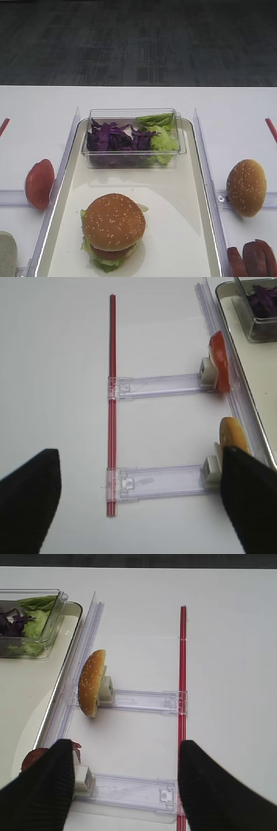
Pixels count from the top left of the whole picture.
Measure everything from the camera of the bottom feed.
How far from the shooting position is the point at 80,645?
0.49 meters

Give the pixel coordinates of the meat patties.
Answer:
(39, 756)

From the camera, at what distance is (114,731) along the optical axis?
15.40 inches

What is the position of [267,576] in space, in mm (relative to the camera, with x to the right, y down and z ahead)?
(270, -243, 601)

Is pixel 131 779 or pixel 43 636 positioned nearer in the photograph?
pixel 131 779

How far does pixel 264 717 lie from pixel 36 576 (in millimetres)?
557

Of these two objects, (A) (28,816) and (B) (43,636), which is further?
(B) (43,636)

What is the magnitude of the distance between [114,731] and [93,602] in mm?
302

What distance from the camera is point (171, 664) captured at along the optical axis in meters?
0.46

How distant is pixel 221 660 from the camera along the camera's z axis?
464mm

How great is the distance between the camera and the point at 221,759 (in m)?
0.36

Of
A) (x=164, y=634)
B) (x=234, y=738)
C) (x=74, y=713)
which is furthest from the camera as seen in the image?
(x=164, y=634)

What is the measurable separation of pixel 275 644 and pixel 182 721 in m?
0.22

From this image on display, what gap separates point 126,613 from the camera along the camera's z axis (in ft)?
1.78

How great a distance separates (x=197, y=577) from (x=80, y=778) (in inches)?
19.41

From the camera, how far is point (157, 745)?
37.7 centimetres

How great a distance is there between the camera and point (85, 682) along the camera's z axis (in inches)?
13.87

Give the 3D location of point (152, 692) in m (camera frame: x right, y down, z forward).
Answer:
(0.021, 0.000, 0.428)
